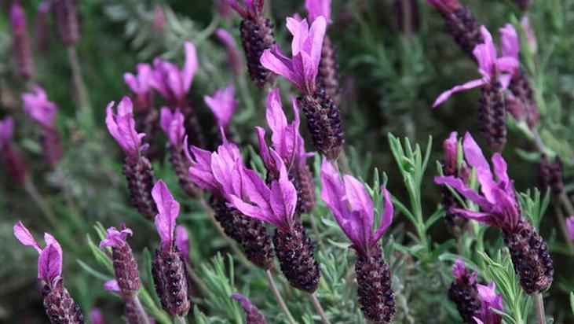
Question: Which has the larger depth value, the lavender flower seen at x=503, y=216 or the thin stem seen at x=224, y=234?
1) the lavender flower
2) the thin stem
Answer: 2

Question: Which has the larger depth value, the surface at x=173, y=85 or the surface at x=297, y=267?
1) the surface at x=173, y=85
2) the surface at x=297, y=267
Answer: 1

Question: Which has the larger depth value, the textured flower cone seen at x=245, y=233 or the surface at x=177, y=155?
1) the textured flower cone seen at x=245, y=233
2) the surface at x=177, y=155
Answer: 2

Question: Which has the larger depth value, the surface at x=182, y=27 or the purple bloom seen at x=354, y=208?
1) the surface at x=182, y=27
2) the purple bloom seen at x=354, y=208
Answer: 1

